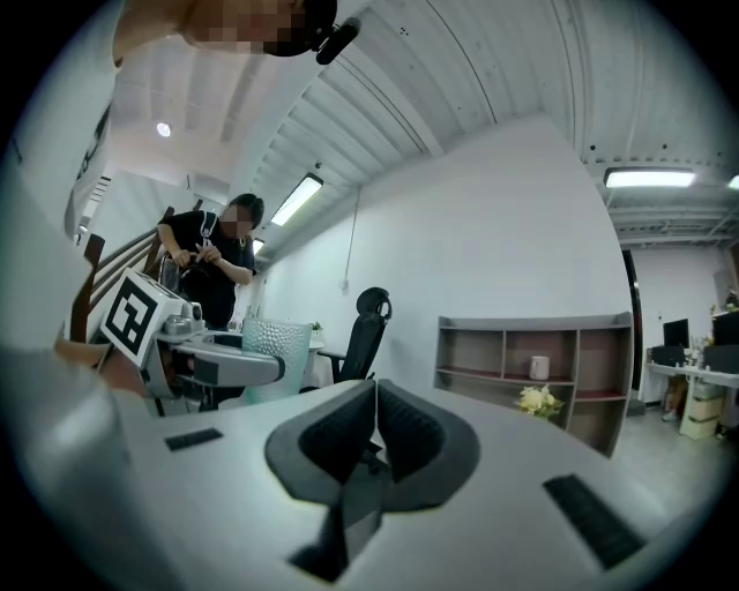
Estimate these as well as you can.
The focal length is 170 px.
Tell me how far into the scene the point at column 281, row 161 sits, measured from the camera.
Maybe 5.3 feet.

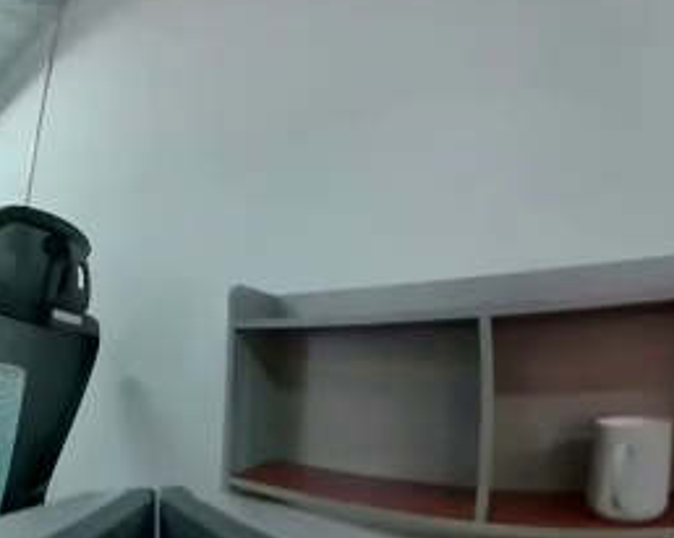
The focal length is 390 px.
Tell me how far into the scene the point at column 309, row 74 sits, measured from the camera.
Maybe 2.4 feet.

